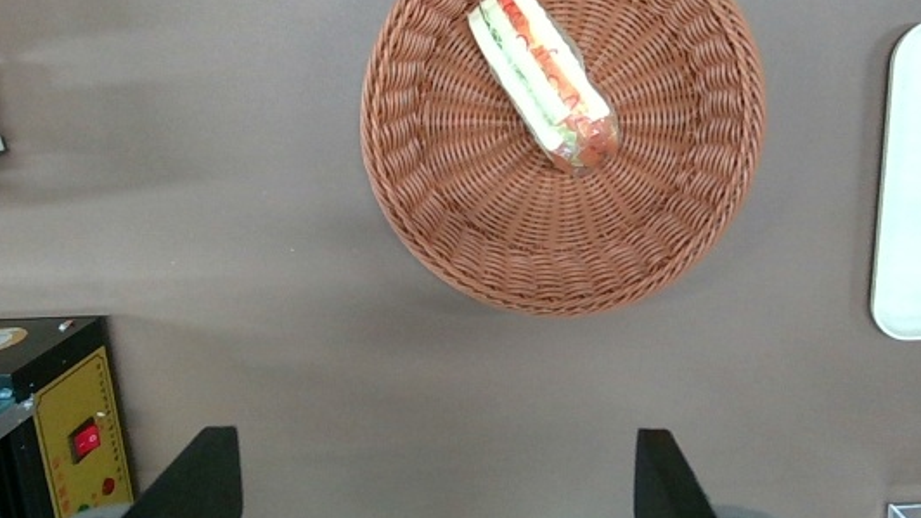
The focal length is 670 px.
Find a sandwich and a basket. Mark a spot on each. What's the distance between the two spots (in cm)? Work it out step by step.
Sandwich: at (541, 78), depth ≈ 43.3 cm
Basket: at (456, 217), depth ≈ 54.5 cm
Gap in the image plane ≈ 10.7 cm
Depth gap = 54.5 − 43.3 = 11.2 cm
Total distance = √(gap in the image plane² + depth gap²) = √(10.7² + 11.2²) = 15.5 cm
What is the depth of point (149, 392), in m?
0.600
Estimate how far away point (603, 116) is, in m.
0.412
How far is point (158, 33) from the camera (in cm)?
53.1
